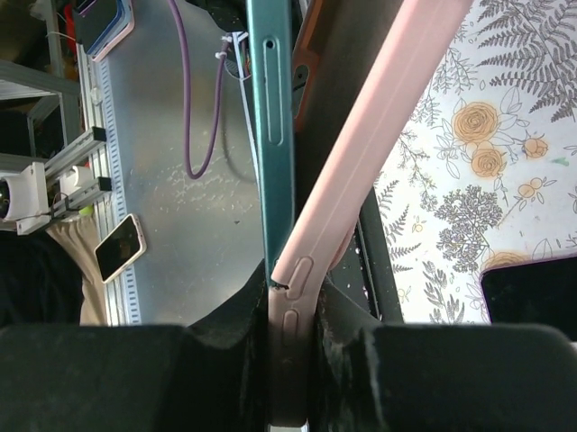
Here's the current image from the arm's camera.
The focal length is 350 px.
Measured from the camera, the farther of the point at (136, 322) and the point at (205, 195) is the point at (136, 322).
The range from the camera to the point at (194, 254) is 57.1 centimetres.
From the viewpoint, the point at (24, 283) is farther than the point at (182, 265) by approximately 27.3 centimetres.
